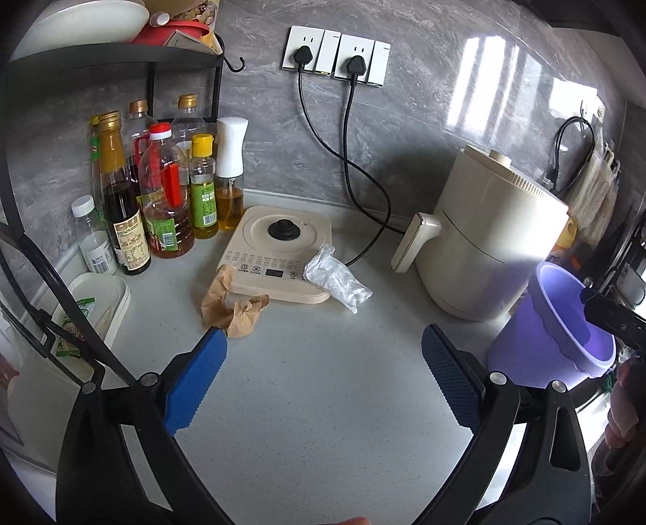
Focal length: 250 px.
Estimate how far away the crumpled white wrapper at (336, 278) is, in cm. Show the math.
Real span: about 10.3 cm
Endpoints: (312, 257), (364, 301)
Span in the image = sqrt((364 - 312)^2 + (301 - 257)^2) = 68 px
Depth = focal length * real span / span in the image = 250 * 10.3 / 68 = 37.9 cm
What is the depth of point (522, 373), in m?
0.220
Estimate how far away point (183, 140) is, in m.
0.324
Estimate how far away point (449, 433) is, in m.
0.220
